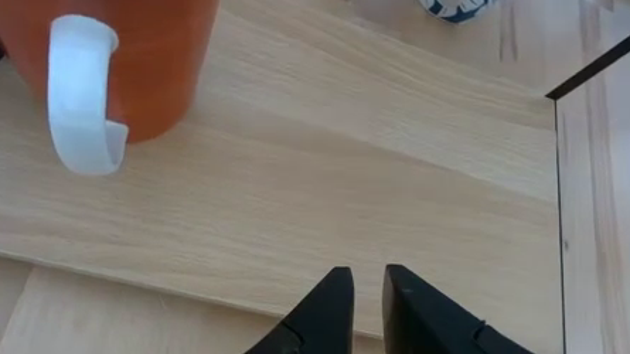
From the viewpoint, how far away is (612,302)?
0.34 m

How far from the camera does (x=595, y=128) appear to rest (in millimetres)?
417

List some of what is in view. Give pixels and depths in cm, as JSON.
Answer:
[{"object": "white handle", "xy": [82, 96], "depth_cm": 13.4}]

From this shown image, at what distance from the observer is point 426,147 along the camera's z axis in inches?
11.49

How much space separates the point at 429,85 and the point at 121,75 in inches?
8.13

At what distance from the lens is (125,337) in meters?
0.24

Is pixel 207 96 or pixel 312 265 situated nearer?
pixel 312 265

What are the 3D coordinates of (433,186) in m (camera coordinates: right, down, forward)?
(0.074, 0.006, 0.282)

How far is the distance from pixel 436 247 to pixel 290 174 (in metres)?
0.10

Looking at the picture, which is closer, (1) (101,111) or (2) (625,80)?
(1) (101,111)

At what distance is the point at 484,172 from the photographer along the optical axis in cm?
29.8

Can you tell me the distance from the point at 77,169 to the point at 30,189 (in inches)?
3.38

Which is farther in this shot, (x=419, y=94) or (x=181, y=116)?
(x=419, y=94)

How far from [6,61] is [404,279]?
0.24 m

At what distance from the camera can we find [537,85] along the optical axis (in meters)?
0.41

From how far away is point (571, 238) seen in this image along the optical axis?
35.6 centimetres

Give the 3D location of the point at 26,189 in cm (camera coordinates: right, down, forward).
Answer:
(-13.4, 0.6, 21.5)

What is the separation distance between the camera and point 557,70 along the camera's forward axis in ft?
1.41
